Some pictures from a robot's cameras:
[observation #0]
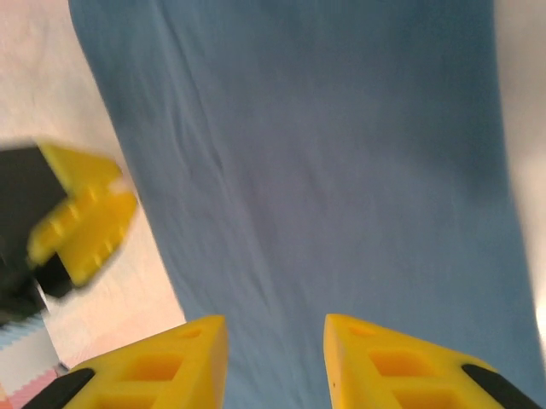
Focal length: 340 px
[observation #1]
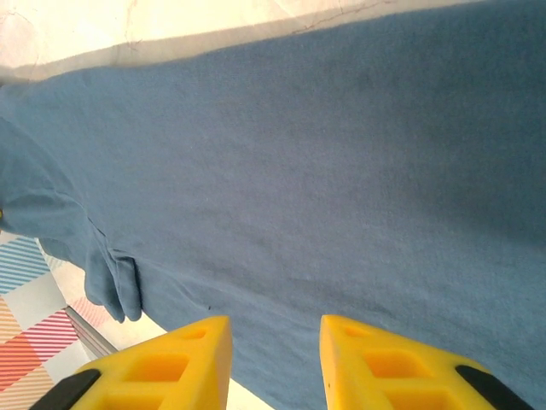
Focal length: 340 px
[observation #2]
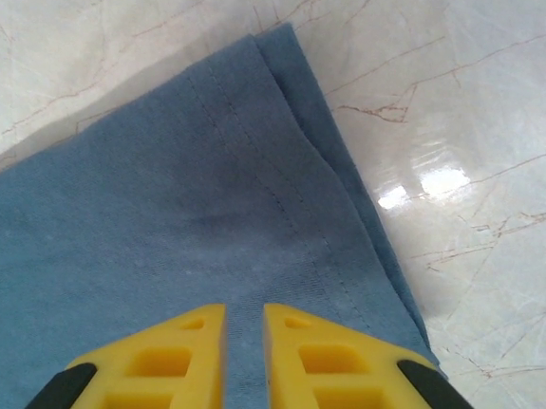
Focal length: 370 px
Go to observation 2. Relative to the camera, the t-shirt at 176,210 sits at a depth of 11.5 cm.
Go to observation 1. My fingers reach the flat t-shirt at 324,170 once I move 1.9 cm to the right, 2.9 cm up and 5.1 cm forward.
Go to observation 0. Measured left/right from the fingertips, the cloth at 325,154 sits 2.3 cm to the right.
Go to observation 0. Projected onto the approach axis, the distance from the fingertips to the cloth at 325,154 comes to 7.7 cm.
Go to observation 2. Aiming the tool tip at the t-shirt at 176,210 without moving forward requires 2.1 cm to the left and 1.4 cm up.
